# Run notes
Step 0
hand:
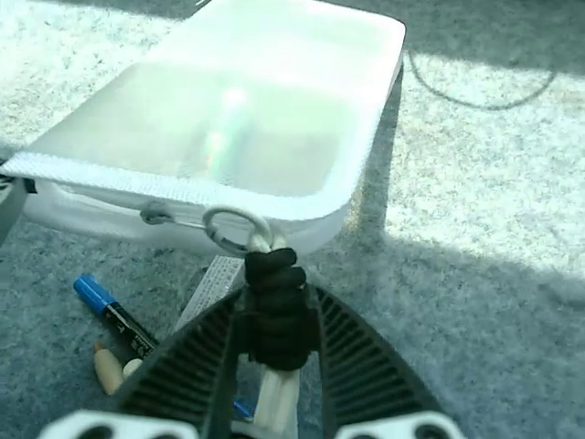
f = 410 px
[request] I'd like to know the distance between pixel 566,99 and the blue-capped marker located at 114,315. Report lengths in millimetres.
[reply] 281mm
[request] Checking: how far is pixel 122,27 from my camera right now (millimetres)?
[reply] 313mm
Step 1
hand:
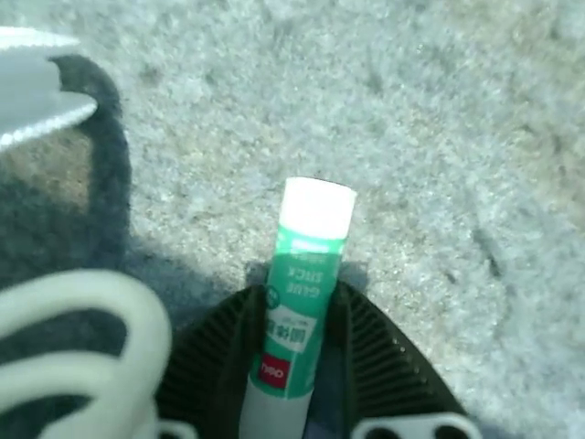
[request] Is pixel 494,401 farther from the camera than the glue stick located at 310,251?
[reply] yes
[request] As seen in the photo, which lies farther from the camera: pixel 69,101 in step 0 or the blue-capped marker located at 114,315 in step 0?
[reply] pixel 69,101 in step 0
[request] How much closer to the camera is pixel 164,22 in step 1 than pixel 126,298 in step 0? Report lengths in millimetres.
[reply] 100mm
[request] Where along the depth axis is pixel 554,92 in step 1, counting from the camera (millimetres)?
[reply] 116mm
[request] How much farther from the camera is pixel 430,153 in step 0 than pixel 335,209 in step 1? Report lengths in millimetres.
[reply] 128mm
